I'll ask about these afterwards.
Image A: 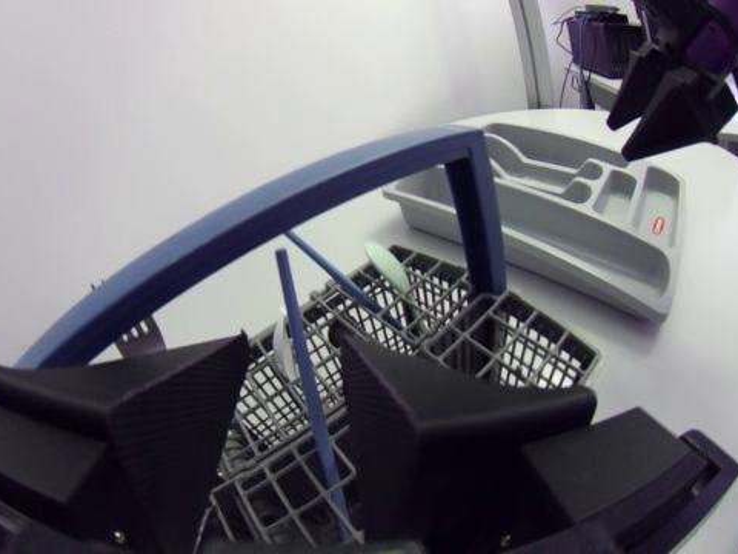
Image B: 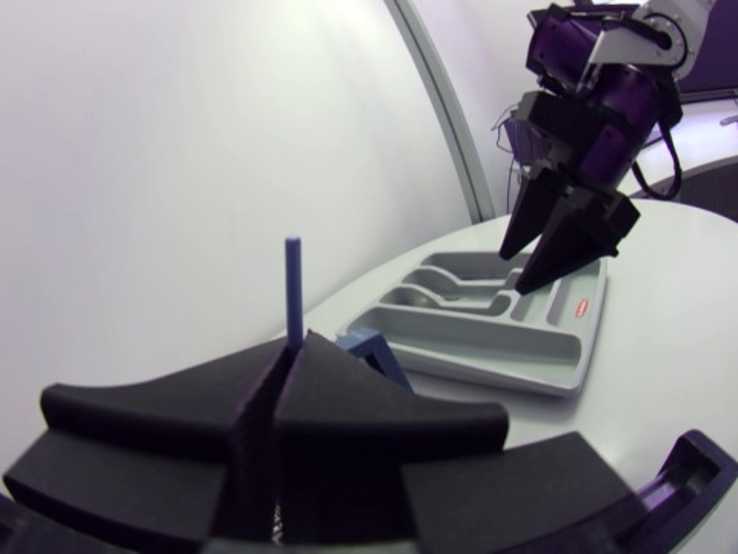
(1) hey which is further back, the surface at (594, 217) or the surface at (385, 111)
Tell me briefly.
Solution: The surface at (385, 111), by depth.
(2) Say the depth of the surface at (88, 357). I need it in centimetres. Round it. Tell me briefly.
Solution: I'd estimate 47 centimeters.
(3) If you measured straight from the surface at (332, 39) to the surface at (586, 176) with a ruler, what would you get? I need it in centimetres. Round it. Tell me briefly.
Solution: About 93 centimeters.
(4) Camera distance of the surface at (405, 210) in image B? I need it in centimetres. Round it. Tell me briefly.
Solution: Its depth is about 105 centimeters.
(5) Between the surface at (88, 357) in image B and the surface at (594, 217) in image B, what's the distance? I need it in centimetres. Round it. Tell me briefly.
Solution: Just about 73 centimeters.
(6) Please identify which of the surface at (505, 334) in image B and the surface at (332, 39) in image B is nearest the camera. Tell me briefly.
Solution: The surface at (505, 334) in image B is closer to the camera.
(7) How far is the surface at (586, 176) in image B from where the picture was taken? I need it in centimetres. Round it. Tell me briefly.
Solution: Somewhere near 21 centimeters.
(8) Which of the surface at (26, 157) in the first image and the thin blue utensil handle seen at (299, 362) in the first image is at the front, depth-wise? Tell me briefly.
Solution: The thin blue utensil handle seen at (299, 362) in the first image is nearer.
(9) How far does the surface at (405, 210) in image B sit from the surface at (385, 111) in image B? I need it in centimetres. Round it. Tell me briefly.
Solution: Estimated: 32 centimeters.
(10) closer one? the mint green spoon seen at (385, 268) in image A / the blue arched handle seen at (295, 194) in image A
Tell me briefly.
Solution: The blue arched handle is nearer.
